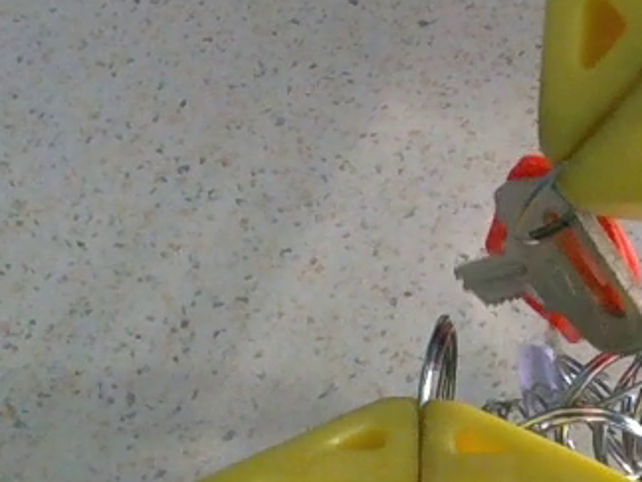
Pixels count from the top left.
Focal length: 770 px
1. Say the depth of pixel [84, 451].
26.5 cm.
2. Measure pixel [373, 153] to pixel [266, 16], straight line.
7.8 cm.
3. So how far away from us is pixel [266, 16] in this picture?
31.6 cm.
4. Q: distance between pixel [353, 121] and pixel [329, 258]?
5.5 cm.
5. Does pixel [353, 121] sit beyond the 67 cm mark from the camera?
No.
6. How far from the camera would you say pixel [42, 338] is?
27.9 cm.
